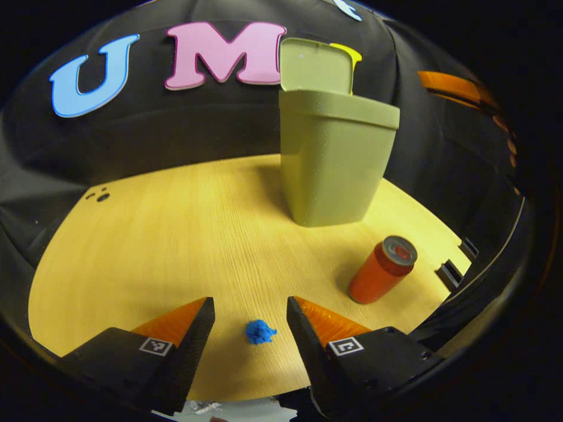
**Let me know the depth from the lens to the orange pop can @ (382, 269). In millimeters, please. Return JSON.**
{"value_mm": 195}

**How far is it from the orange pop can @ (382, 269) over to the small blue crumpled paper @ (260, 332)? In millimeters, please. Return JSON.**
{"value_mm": 169}

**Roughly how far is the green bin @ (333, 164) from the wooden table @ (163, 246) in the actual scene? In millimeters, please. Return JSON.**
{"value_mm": 350}

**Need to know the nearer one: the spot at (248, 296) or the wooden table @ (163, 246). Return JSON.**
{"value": "spot at (248, 296)"}

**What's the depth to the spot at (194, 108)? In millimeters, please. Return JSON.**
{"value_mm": 425}

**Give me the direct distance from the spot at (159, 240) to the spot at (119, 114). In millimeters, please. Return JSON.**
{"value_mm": 436}

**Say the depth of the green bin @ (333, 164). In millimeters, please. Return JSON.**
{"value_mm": 290}

